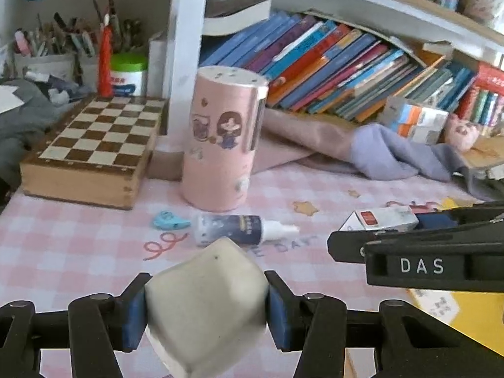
> From this photo, how wide is the white eraser-like block?
That'd be about 0.047 meters.
> Give the depth of the wooden chessboard box relative to the camera.
About 0.436 meters.
